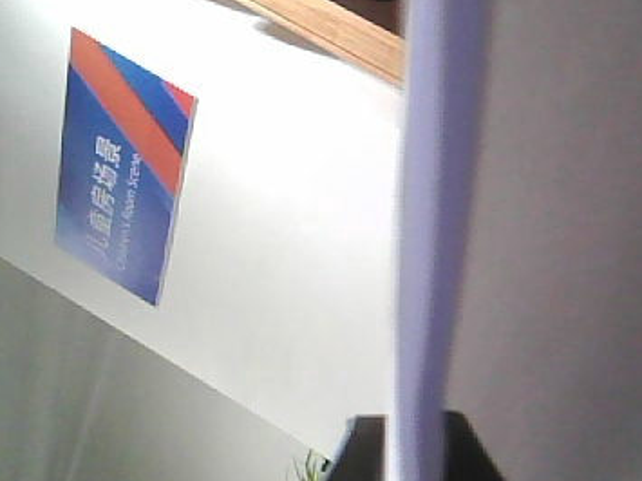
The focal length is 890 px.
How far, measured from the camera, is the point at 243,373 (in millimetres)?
2037

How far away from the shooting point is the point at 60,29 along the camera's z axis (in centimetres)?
180.5

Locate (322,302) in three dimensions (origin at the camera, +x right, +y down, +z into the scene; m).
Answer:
(0.005, 0.127, 1.815)

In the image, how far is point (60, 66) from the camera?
1.850 meters

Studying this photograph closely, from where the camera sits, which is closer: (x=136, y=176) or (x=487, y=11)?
(x=487, y=11)

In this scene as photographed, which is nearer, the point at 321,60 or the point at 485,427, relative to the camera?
the point at 485,427

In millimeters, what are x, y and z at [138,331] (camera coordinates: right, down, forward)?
(-423, 214, 2143)

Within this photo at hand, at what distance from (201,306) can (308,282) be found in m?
0.307

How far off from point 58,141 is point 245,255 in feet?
1.547

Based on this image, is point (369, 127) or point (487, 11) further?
point (369, 127)

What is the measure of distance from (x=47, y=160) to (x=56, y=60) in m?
0.246

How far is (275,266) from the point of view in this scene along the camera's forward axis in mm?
1829

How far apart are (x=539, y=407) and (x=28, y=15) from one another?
1.756m

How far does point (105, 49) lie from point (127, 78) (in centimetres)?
6.5

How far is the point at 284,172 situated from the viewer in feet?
5.581

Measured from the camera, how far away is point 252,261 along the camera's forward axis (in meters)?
1.854

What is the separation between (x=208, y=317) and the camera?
78.83 inches

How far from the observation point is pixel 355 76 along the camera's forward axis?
152.9 cm

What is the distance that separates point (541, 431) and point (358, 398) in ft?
5.416

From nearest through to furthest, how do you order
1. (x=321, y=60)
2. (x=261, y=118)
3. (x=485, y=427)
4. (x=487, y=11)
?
(x=487, y=11) → (x=485, y=427) → (x=321, y=60) → (x=261, y=118)

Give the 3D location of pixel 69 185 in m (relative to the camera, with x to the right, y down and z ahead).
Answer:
(-0.539, -0.119, 2.008)

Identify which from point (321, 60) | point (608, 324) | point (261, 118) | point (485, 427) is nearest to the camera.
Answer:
point (608, 324)

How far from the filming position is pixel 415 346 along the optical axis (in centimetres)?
9.7
